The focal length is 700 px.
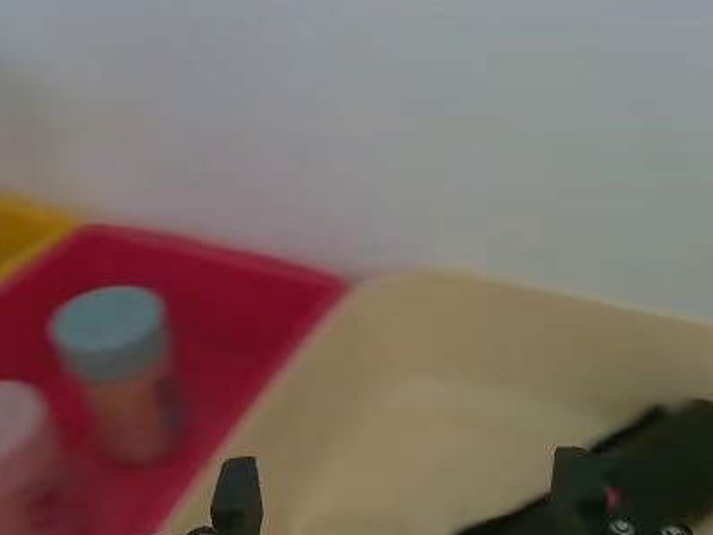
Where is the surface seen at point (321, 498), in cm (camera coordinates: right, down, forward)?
(-1.7, 11.7, 34.8)

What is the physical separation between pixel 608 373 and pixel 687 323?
48mm

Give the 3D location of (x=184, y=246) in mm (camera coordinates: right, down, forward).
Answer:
(-99, -11, 410)

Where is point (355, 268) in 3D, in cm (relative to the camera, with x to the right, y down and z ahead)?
(0.0, 0.1, 39.8)

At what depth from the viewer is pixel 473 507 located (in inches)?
13.39

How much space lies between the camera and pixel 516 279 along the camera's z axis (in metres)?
0.349

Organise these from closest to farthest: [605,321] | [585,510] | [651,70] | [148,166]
1. [585,510]
2. [651,70]
3. [605,321]
4. [148,166]

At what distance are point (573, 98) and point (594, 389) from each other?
5.91 inches

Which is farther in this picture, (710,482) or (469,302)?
(469,302)

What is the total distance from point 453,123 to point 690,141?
102mm

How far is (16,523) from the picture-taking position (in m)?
0.296

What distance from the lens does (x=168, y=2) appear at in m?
0.351

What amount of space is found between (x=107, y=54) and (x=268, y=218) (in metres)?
0.120

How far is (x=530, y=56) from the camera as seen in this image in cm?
29.6

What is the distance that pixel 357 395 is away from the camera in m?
0.389

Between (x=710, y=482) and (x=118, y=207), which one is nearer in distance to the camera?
(x=710, y=482)

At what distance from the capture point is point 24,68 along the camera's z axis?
410mm

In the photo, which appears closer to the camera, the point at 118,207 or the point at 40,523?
the point at 40,523

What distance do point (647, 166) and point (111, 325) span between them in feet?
0.825

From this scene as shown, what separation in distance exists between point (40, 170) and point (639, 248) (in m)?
0.358

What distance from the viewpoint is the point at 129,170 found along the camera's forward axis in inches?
16.65

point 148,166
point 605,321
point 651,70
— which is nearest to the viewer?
point 651,70

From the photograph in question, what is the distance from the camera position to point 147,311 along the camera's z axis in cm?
33.8
